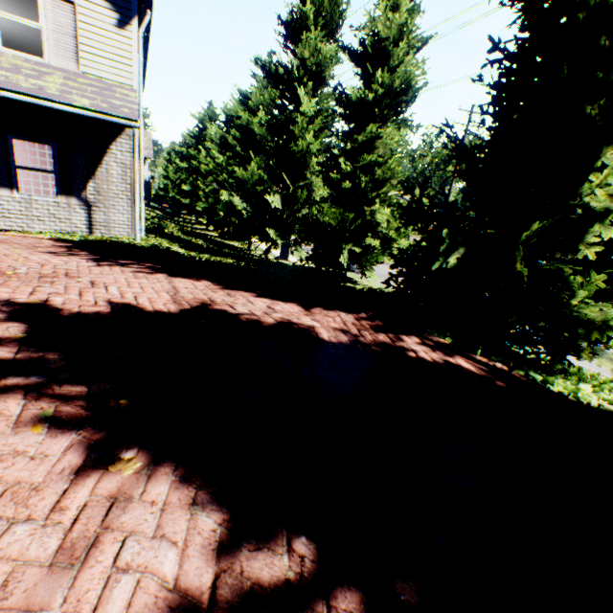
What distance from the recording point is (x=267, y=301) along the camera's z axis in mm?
5355

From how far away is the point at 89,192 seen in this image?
9.46m

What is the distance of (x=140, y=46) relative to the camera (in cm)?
930

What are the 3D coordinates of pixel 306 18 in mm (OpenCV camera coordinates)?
(19, -11401, 12141)

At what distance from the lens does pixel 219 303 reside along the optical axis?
16.0 ft

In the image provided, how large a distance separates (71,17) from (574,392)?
1385 cm

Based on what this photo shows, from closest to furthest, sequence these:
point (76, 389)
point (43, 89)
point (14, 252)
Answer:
1. point (76, 389)
2. point (14, 252)
3. point (43, 89)

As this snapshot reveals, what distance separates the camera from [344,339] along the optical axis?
4.35m

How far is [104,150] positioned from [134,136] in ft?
5.24

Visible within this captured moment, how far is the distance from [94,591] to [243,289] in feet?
15.5

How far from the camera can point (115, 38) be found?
339 inches

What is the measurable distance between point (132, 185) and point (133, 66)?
3.29 metres

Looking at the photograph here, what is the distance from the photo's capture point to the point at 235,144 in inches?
889

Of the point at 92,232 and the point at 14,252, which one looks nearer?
the point at 14,252

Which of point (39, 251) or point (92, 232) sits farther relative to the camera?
point (92, 232)

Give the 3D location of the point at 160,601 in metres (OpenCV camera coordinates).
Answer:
(-0.67, 1.35, 1.40)

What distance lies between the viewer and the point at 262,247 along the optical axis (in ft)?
78.0

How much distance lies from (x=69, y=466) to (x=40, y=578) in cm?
57

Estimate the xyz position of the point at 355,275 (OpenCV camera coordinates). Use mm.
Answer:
(2912, -1838, 18094)

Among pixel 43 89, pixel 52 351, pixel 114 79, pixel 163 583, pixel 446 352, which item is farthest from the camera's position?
pixel 114 79

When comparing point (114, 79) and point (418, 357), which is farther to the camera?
point (114, 79)

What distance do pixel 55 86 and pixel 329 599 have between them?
11502mm

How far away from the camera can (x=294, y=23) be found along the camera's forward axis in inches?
478
